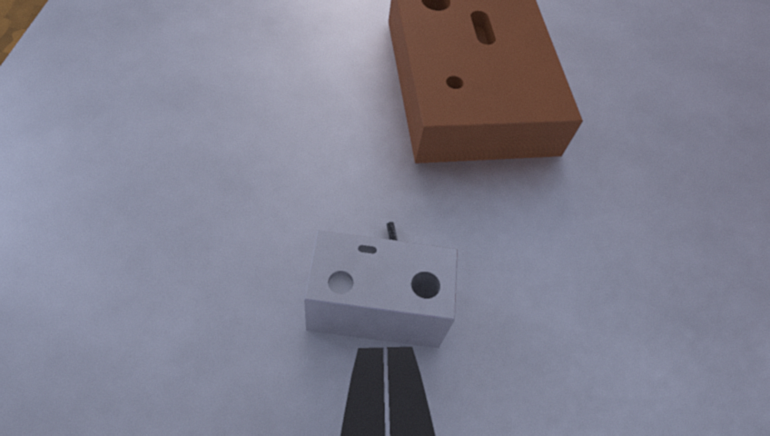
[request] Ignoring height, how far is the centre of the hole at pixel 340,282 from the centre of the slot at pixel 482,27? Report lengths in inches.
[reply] 8.6in
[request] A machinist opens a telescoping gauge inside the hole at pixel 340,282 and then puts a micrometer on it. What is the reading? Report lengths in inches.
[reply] 0.5in
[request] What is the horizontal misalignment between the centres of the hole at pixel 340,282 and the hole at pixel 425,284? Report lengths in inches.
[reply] 1.6in
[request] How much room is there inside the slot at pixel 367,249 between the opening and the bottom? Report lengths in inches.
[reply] 0.2in
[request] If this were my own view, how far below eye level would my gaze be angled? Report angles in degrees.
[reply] 59°
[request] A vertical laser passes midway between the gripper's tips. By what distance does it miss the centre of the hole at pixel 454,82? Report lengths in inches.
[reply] 8.6in
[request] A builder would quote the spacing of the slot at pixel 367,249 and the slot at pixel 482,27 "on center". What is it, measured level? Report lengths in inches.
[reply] 7.7in
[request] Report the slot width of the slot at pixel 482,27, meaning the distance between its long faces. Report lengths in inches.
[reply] 0.5in
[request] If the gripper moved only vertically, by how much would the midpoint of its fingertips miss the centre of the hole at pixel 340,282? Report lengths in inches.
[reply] 2.7in
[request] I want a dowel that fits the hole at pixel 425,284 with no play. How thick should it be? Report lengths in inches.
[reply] 0.6in
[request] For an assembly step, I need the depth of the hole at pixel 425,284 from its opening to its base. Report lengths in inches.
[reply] 1.0in
